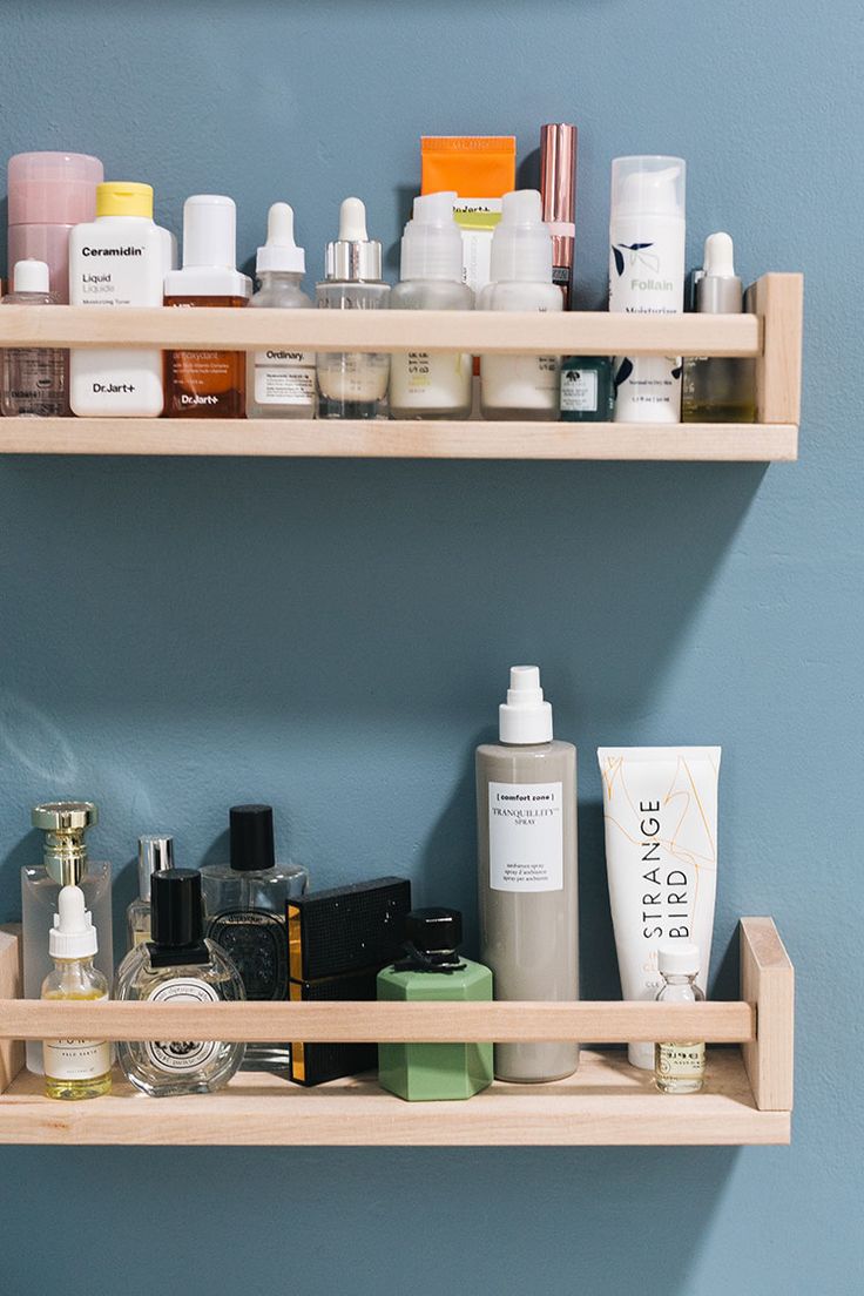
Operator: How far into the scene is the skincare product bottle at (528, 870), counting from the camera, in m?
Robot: The depth is 1.155 m.
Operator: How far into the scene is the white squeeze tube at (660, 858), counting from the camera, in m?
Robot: The depth is 1.178 m.
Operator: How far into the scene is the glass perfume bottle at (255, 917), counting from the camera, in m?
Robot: The depth is 1.185 m.
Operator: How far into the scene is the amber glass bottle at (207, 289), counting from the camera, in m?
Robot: The depth is 1.125 m.
